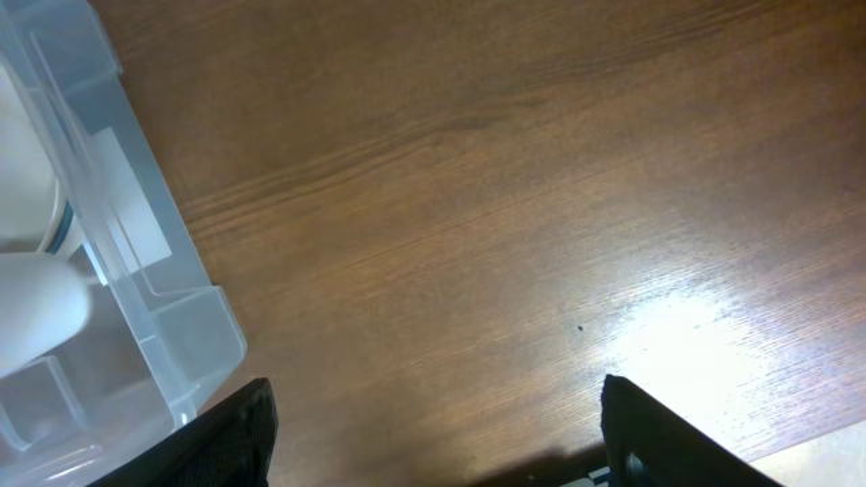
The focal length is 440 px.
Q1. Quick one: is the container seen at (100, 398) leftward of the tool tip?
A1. Yep.

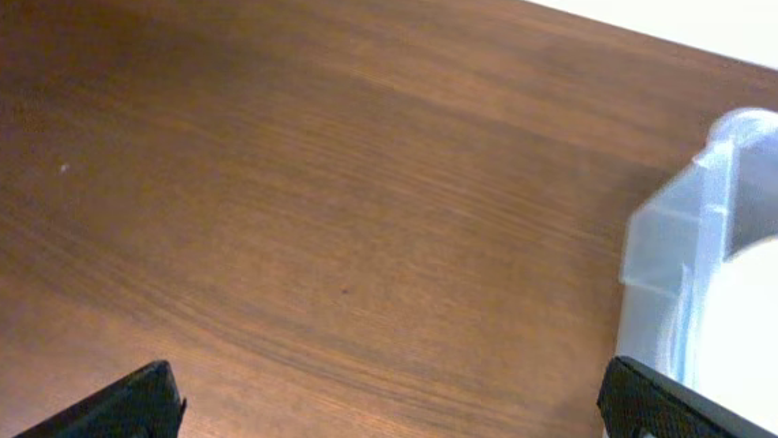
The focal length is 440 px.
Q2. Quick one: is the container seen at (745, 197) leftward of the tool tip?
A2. Nope.

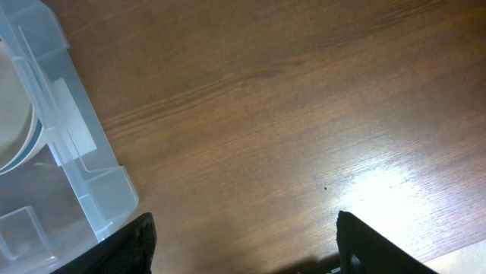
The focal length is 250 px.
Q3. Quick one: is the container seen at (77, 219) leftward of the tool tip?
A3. Yep.

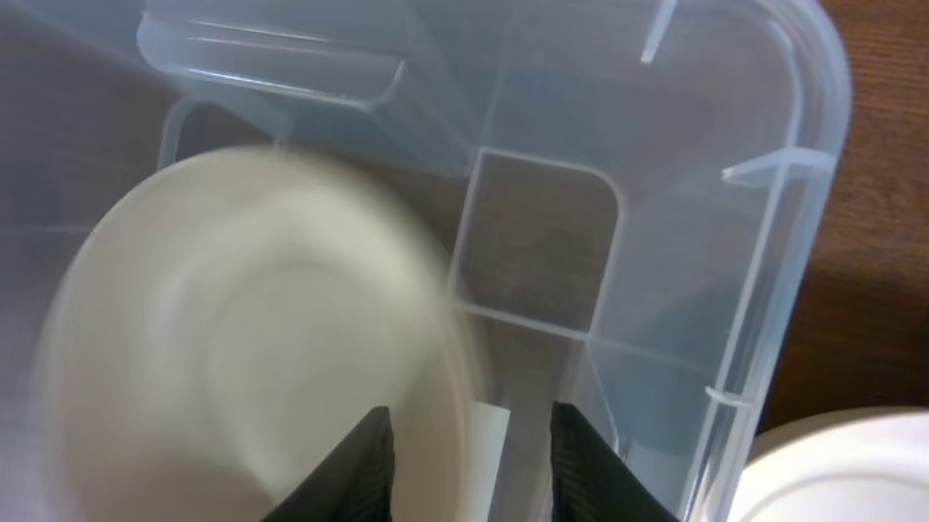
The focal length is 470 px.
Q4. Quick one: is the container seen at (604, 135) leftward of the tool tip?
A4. Nope.

